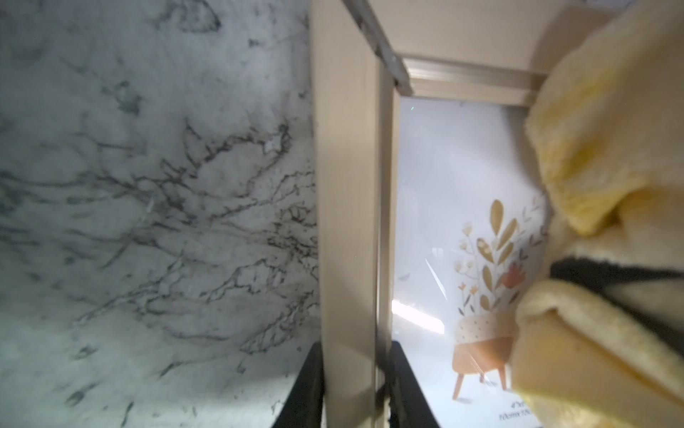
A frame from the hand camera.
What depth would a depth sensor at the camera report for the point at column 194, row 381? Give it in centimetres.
8.6 cm.
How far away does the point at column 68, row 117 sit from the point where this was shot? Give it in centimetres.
6.1 cm.
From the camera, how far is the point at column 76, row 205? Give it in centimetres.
6.6 cm.
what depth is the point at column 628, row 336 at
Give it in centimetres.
7.2 cm.
